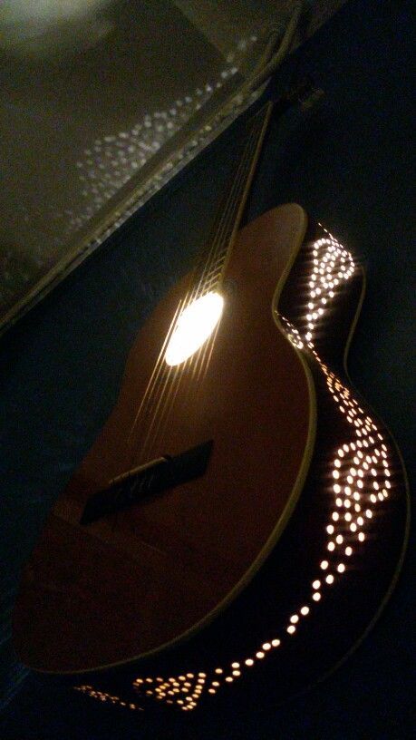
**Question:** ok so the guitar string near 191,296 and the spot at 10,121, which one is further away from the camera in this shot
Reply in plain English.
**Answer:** It's the spot at 10,121.

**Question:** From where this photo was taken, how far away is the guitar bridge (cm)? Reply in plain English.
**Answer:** It's about 70.3 cm away.

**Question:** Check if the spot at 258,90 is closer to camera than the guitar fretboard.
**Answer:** No

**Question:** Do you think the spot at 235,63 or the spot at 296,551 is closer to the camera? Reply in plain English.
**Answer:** The spot at 296,551 is closer.

